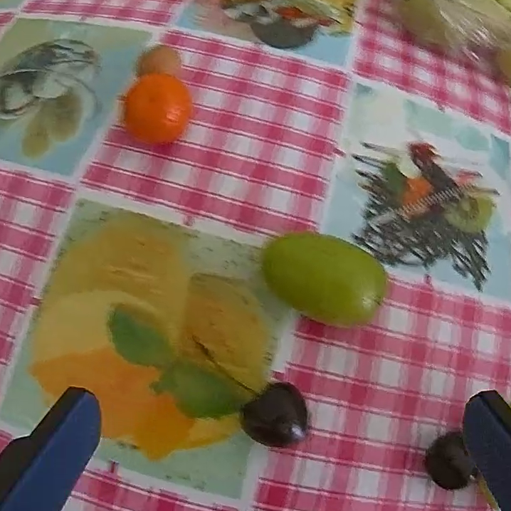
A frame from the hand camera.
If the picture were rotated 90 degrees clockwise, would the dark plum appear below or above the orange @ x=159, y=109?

below

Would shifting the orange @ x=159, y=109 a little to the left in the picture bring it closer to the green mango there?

no

